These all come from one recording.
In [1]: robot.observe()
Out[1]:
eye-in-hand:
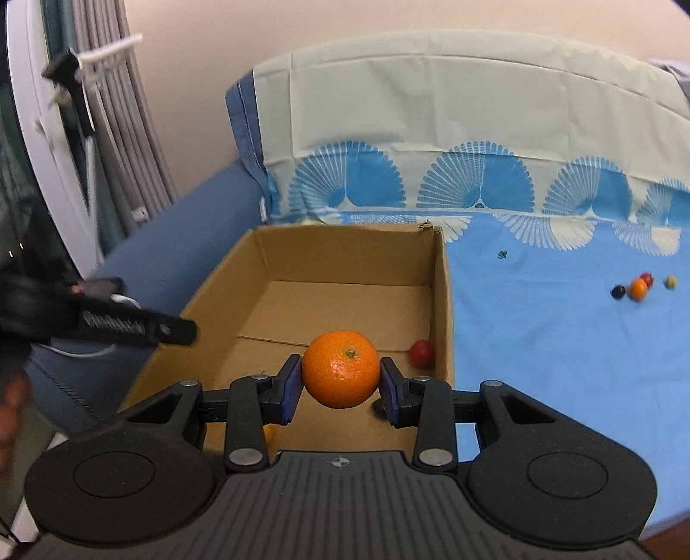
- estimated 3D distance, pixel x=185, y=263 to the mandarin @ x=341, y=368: 0.436 m
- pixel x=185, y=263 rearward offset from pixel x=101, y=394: 0.183 m
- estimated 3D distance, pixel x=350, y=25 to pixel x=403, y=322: 0.747 m
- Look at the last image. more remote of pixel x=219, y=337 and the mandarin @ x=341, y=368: Pixel x=219, y=337
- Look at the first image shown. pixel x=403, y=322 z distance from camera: 0.431 m
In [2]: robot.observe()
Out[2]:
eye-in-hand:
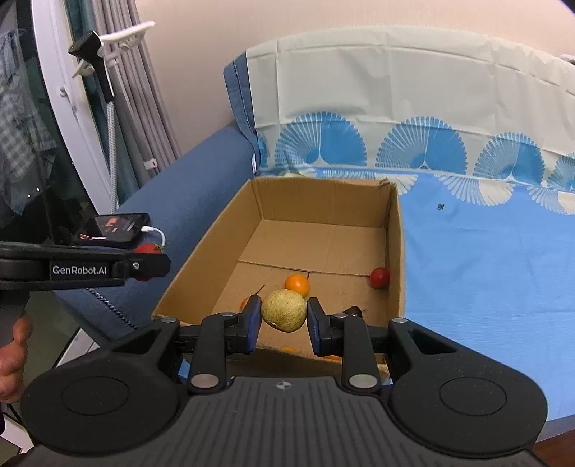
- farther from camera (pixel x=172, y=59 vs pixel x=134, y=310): Pixel x=172, y=59
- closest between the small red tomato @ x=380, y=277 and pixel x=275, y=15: The small red tomato @ x=380, y=277
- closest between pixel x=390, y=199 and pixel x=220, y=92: Pixel x=390, y=199
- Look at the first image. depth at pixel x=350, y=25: 0.621 m
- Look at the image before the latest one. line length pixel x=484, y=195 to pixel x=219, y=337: 0.606 m
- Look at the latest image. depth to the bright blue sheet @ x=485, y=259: 0.422 m
